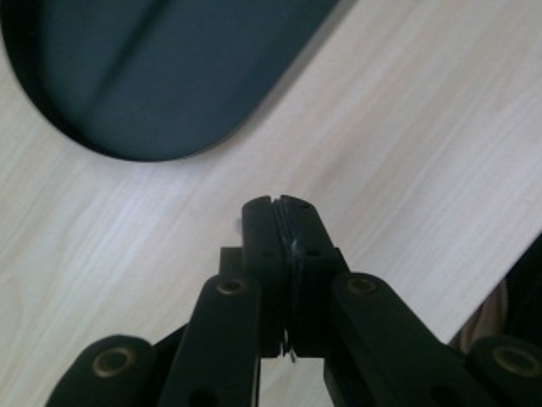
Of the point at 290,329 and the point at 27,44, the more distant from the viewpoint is the point at 27,44.
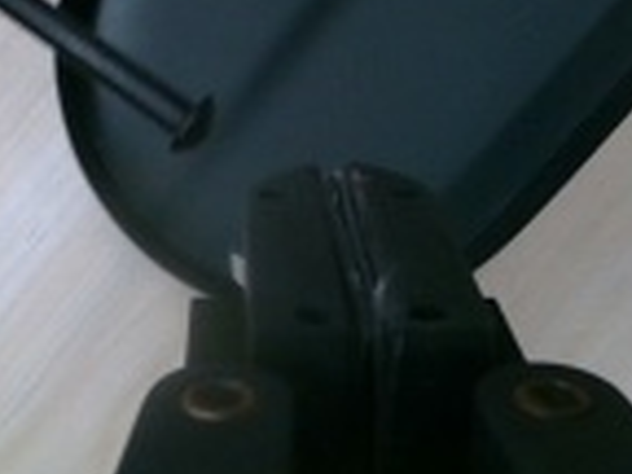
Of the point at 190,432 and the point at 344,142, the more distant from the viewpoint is the point at 344,142.
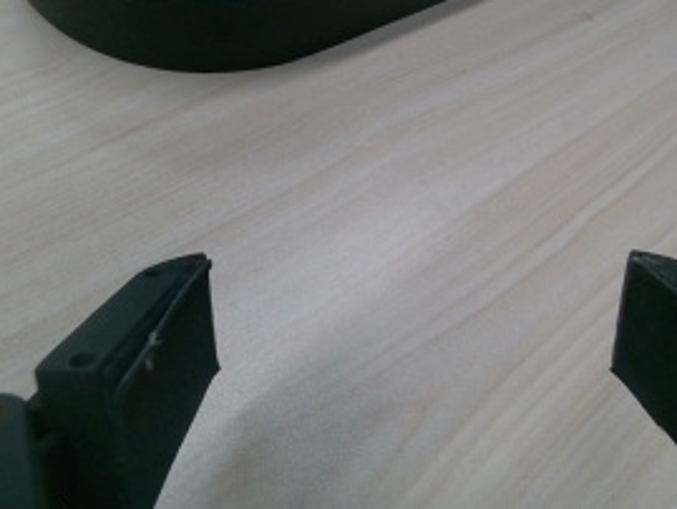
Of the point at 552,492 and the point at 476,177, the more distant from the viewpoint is the point at 476,177.
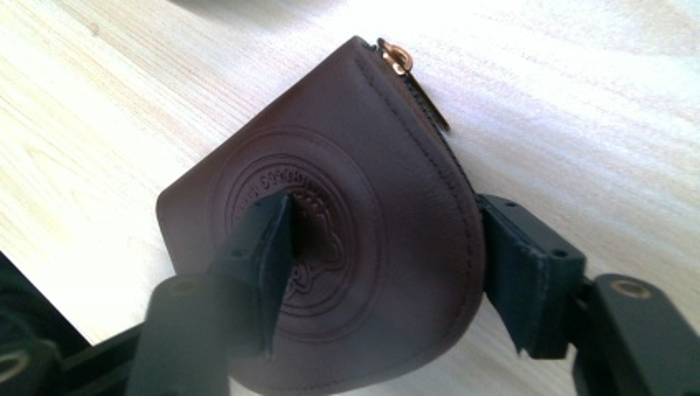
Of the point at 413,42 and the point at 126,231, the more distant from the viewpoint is the point at 126,231.
